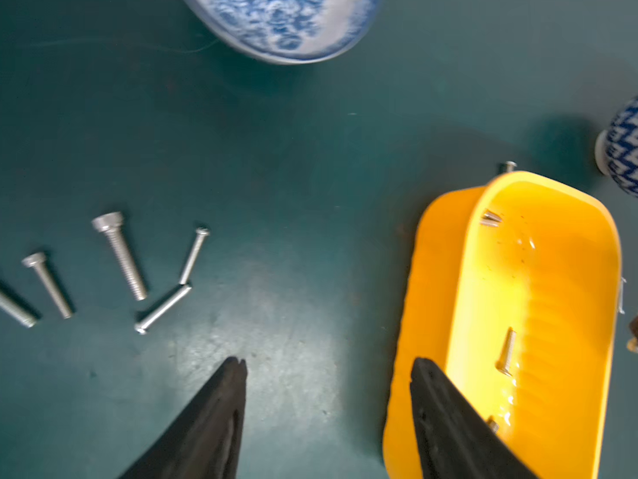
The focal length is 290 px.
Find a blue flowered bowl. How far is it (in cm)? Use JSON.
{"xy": [292, 11], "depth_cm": 18.4}
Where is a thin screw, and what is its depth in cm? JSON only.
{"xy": [33, 261], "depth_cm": 14.5}
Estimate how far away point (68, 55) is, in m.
0.153
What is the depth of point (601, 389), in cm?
22.4
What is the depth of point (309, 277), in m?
0.202
